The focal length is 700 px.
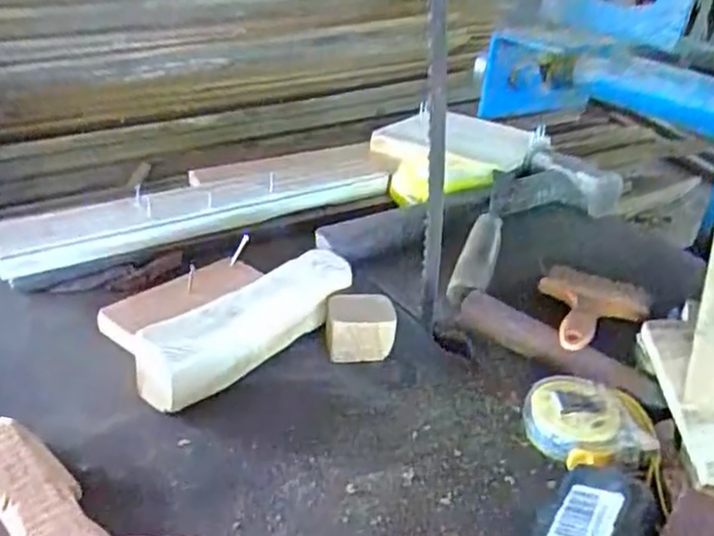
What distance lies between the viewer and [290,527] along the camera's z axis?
1.281 feet

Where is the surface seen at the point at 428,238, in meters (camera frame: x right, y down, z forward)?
(0.054, -0.022, 0.527)

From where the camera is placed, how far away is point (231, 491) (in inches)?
16.05

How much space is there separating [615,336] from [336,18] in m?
1.058

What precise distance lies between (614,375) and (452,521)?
0.173 meters

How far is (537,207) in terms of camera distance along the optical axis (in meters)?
0.746

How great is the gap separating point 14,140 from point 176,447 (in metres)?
1.318

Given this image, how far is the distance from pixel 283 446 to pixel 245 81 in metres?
1.231

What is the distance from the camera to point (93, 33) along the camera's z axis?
1454 millimetres

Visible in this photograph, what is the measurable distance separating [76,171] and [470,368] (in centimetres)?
127.9

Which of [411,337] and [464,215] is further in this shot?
[464,215]

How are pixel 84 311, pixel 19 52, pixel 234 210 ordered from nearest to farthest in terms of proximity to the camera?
1. pixel 84 311
2. pixel 234 210
3. pixel 19 52

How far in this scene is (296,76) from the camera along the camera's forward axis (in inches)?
63.01

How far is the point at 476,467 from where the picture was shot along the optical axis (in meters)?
0.442

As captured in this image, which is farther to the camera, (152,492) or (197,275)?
(197,275)

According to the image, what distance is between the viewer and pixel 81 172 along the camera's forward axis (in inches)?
61.49

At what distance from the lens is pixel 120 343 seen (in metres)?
0.514

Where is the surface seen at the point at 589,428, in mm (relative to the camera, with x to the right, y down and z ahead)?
(145, 100, 442)

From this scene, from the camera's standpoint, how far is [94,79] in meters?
1.489

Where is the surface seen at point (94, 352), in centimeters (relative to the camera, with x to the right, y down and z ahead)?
(-19.8, 6.4, 51.9)

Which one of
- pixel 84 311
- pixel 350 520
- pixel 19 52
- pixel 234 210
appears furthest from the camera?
pixel 19 52

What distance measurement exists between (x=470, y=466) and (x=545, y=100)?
0.766ft

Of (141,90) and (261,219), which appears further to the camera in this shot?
(141,90)
